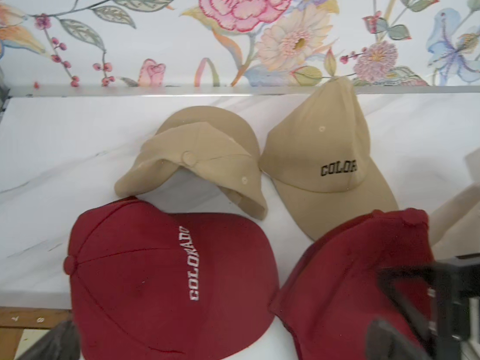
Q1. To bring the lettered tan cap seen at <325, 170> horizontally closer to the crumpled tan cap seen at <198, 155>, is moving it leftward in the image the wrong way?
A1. No.

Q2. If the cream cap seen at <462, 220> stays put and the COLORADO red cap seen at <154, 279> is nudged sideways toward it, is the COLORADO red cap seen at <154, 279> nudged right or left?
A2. Right.

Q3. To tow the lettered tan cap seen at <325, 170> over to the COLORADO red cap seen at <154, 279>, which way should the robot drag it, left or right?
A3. Left.

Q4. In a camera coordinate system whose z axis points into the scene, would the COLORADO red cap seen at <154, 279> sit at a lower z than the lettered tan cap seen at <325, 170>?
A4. Yes.

